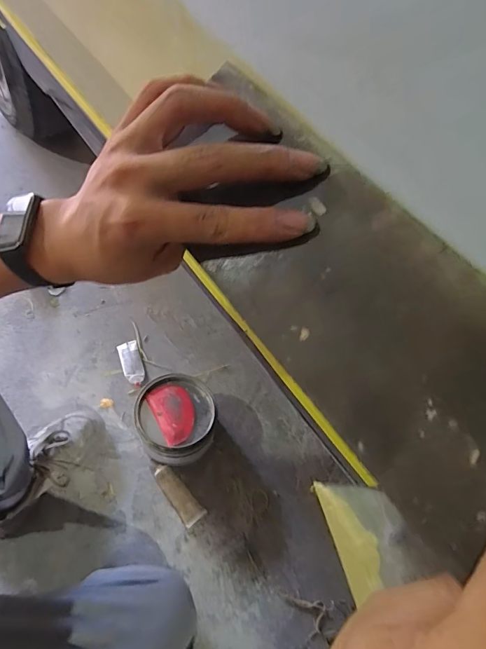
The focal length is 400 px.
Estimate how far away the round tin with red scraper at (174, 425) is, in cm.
77.3
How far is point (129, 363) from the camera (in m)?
0.875
